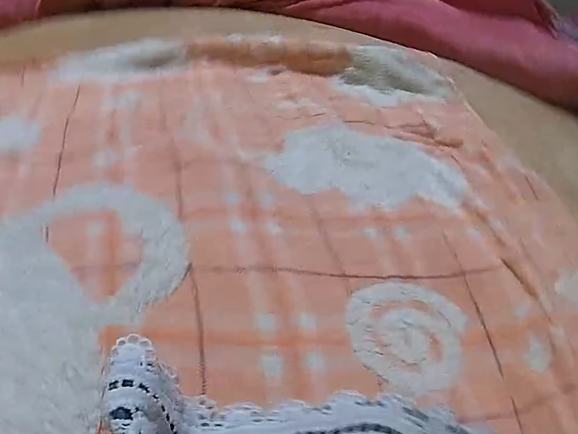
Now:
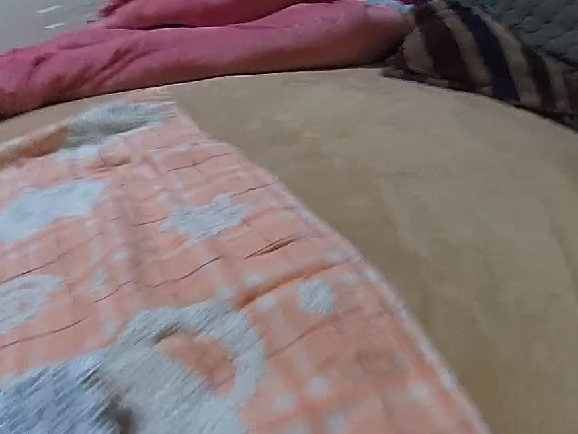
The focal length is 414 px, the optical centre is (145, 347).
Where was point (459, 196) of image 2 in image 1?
out of view
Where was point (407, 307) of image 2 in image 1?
out of view
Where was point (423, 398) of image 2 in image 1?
out of view
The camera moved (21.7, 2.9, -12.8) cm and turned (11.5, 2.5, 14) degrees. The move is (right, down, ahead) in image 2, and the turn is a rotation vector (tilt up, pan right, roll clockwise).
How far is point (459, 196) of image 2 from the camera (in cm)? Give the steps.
Match in image 1: out of view, so can't triangulate
Depth by eye: about 25.2 cm
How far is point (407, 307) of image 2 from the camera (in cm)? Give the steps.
Match in image 1: out of view, so can't triangulate
Depth by eye: about 19.7 cm
